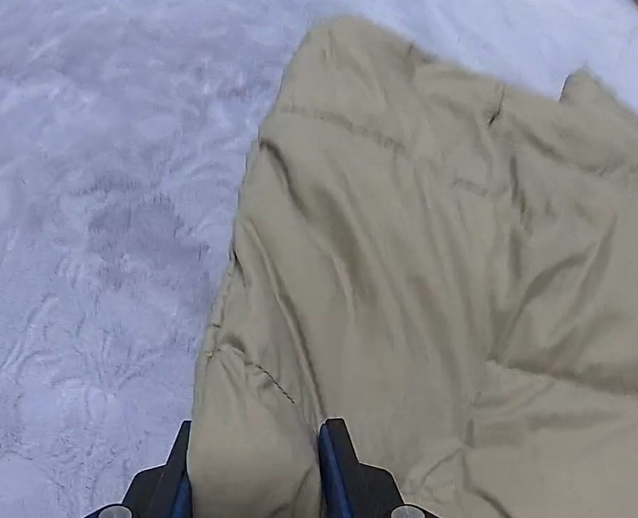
Which one is more in the foreground, the point at (465, 94) or the point at (619, 453)?
point at (619, 453)

At what distance from the camera does the point at (3, 91) appear, in centimetres? Digits only.
21.6

Determine the distance from the point at (619, 453) to the point at (345, 365). (Unit: centimetres) Digits only.
14.5

